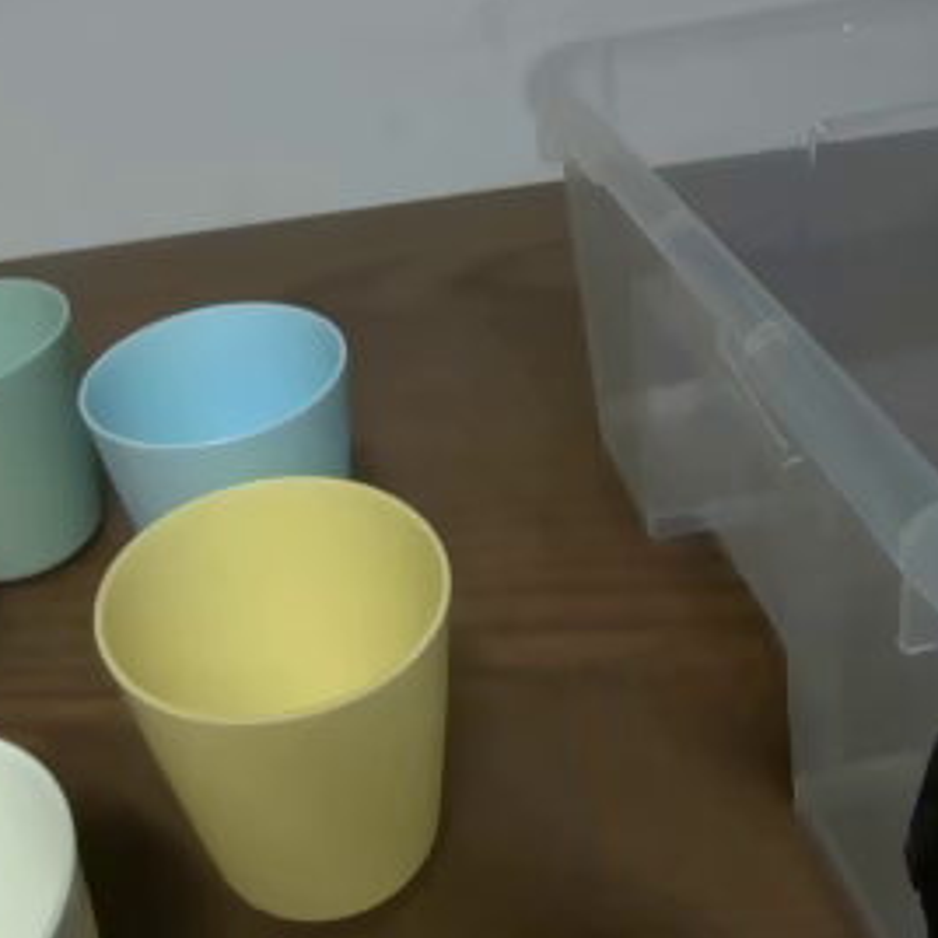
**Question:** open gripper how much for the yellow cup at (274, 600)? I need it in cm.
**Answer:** Around 6.8 cm across.

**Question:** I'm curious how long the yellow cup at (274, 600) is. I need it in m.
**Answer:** Probably 0.099 m.

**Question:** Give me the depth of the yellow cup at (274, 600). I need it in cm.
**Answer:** The depth is 28.5 cm.

